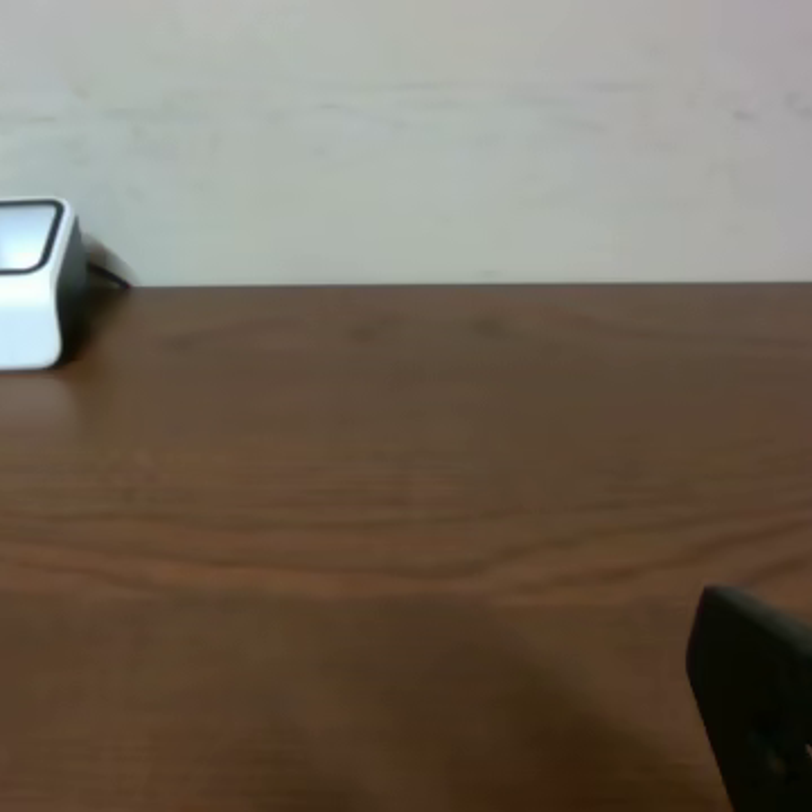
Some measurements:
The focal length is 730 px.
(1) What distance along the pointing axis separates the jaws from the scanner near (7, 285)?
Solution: 0.391 m
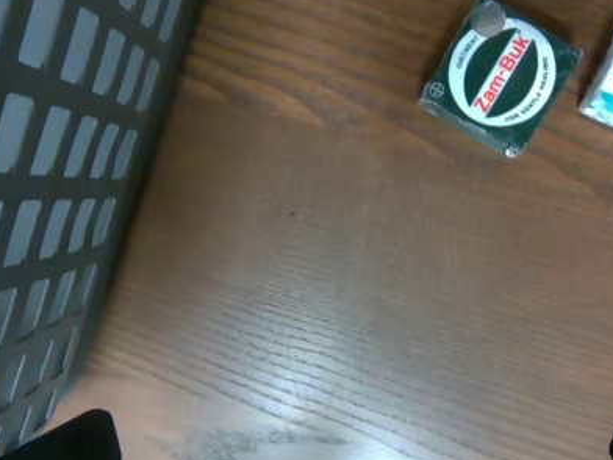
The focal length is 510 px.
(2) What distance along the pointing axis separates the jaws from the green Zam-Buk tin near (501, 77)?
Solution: 0.209 m
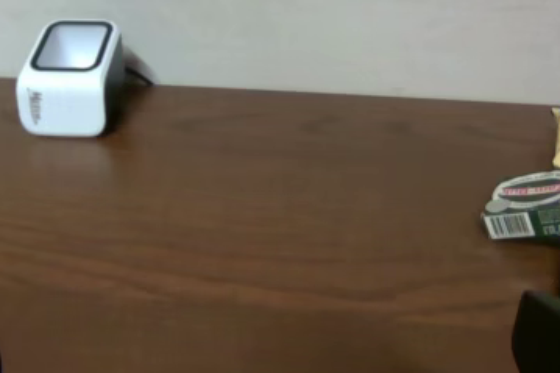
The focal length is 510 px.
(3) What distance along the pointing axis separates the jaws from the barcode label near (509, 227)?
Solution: 0.240 m
